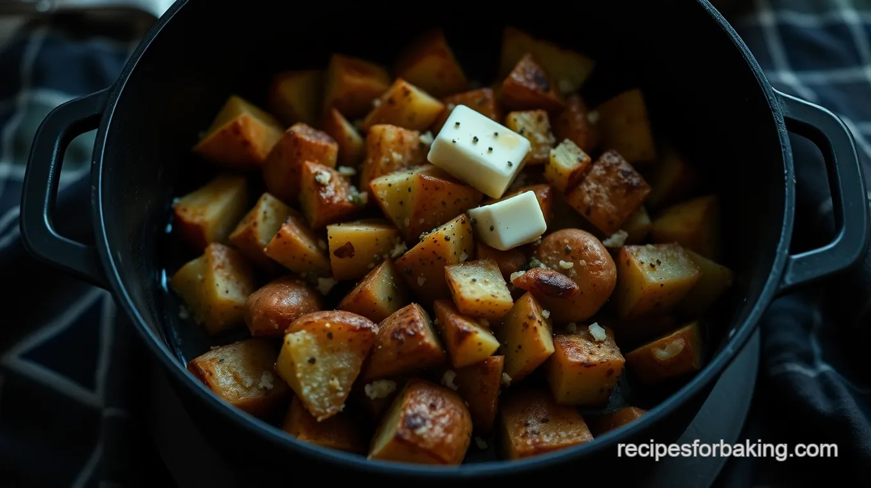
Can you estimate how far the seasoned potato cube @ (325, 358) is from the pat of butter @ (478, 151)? around 0.105 m
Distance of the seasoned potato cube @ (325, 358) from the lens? around 0.428 m
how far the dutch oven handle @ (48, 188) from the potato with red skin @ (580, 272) around 0.204 m
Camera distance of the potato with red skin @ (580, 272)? around 0.456 m
